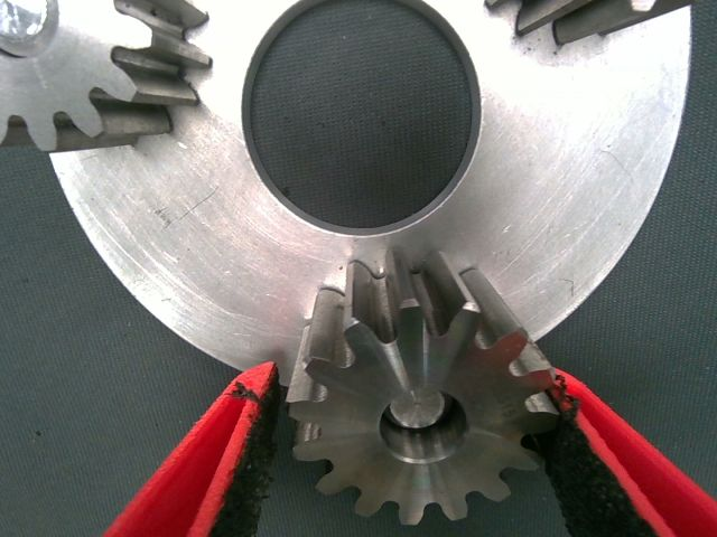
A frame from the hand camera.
Along the camera's viewing axis, point <195, 143> is 9 centimeters out.
Point <401, 106> appears at a camera distance of 9 centimeters.
The depth at point <482, 252> is 10 centimeters.
Point <411, 497> has a depth from the camera of 8 centimeters.
